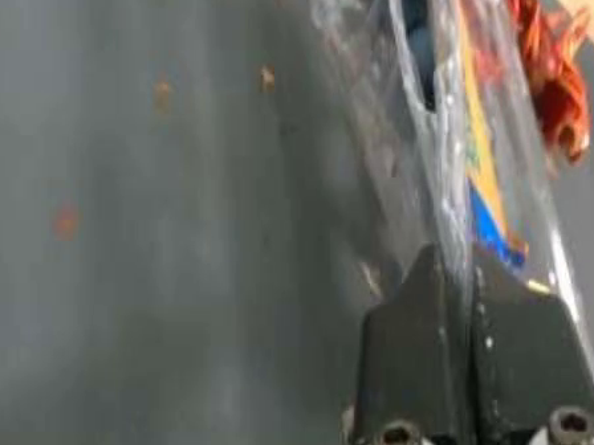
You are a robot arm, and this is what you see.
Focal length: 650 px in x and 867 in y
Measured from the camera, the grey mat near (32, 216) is 13.2cm away.
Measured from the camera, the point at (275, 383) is 15.3cm away.
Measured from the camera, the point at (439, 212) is 13.0cm away.
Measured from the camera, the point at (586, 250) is 32.5cm away.
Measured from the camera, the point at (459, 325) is 11.6cm away.
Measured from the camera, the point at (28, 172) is 13.6cm away.
